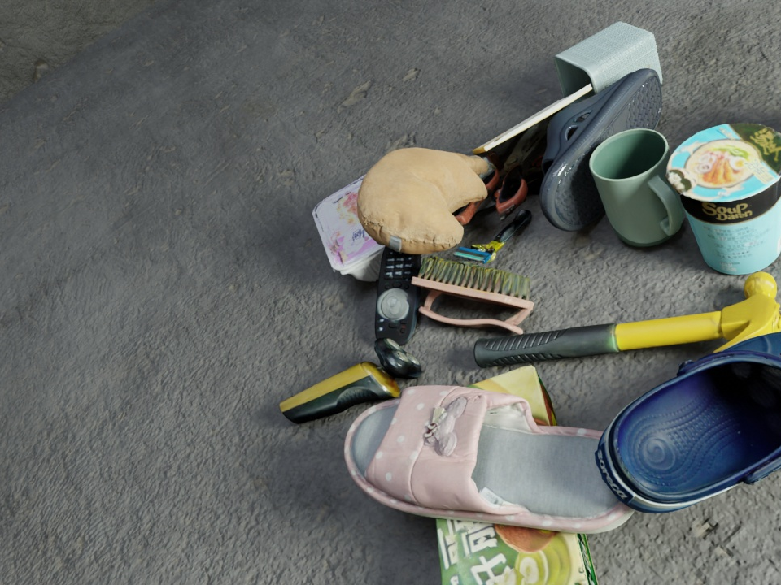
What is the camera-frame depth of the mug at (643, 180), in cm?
79.1
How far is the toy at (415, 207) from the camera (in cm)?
90.4
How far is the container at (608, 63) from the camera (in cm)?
100.0
